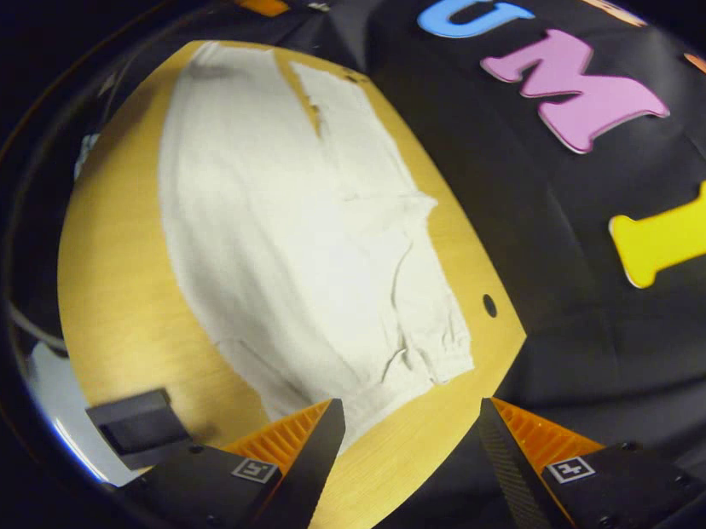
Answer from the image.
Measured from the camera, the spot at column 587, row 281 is 16.3 in away.
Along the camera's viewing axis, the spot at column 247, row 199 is 10.3 in out.
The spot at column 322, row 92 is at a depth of 22.0 in.
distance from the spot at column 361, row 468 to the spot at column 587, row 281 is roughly 22.4 in
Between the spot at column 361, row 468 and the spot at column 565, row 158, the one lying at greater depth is the spot at column 565, row 158.
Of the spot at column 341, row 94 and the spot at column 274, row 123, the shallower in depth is the spot at column 274, row 123.
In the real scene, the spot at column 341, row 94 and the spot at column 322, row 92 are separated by 3.0 in, point to point.
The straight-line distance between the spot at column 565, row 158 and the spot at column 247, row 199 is 21.8 in.
